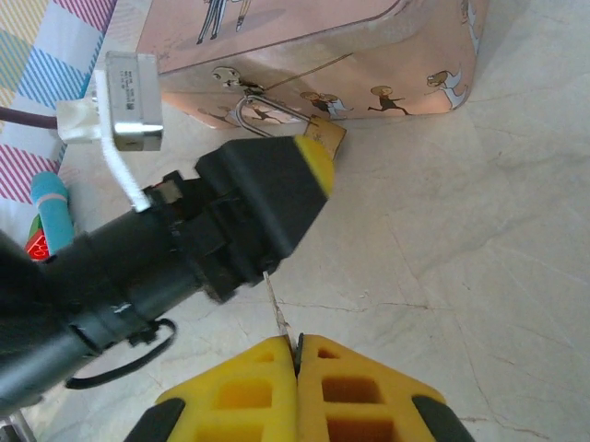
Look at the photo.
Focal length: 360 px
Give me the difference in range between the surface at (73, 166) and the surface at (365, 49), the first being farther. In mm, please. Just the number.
400
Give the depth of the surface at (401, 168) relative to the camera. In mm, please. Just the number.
219
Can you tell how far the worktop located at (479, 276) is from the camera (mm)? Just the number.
179
